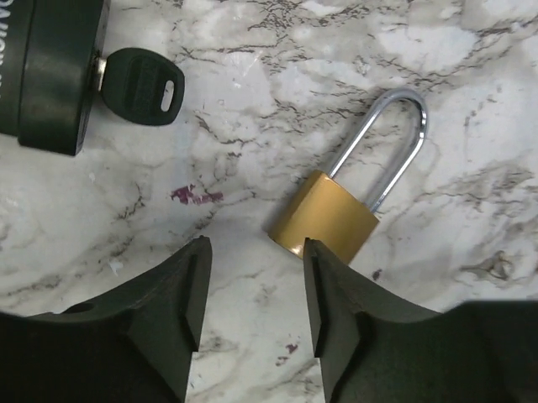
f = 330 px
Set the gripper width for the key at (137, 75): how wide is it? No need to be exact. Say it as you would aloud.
twenty-nine millimetres
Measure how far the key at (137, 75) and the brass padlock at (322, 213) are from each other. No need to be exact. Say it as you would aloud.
one hundred nine millimetres
